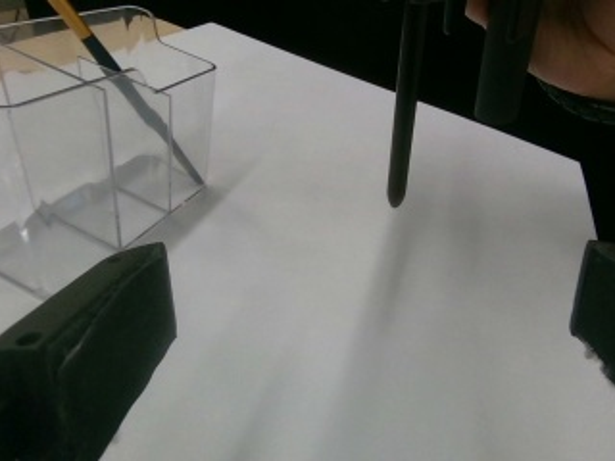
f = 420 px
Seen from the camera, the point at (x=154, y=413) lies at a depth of seventeen centimetres.
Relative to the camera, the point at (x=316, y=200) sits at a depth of thirty-one centimetres.
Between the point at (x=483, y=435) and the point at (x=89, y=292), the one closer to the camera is the point at (x=89, y=292).
